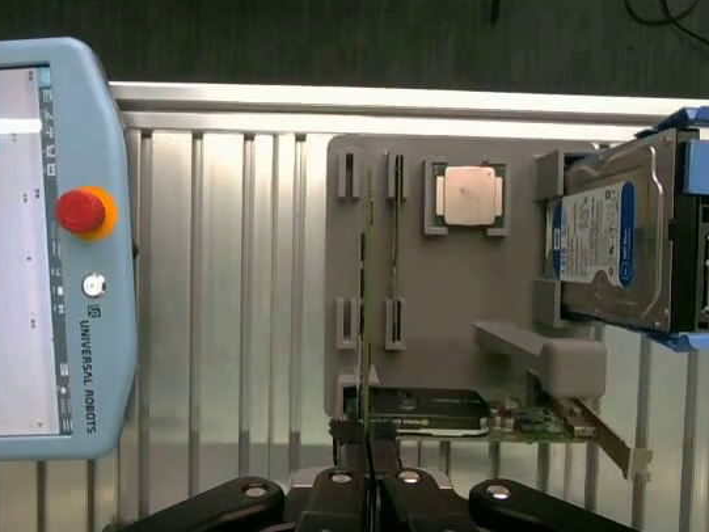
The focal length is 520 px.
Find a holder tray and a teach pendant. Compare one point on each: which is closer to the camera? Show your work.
Holder tray: pixel (501, 285), depth ≈ 39.8 cm
Teach pendant: pixel (15, 244), depth ≈ 36.2 cm
Comparison: 36.2 < 39.8
Answer: teach pendant
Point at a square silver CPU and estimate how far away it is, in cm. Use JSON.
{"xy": [473, 198], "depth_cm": 38.2}
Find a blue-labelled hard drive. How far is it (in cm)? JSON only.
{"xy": [611, 244], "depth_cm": 30.1}
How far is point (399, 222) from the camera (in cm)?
39.4
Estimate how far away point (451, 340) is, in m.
0.398
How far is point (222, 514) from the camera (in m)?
0.091
